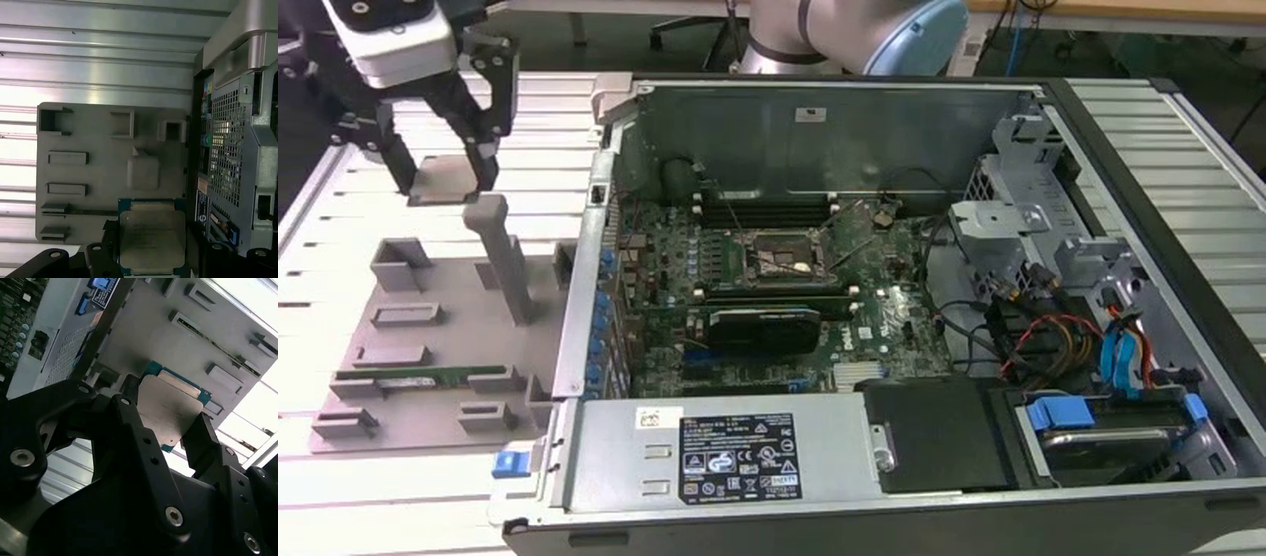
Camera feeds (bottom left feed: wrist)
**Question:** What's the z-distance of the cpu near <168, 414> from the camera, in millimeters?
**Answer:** 144

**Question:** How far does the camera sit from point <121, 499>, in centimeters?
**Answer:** 7.0

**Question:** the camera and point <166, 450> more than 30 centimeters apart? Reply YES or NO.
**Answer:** NO

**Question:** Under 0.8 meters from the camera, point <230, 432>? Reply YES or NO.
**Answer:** YES

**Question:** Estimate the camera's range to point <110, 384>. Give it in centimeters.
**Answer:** 33.1

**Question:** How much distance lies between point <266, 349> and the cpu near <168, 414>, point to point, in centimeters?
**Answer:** 22.0

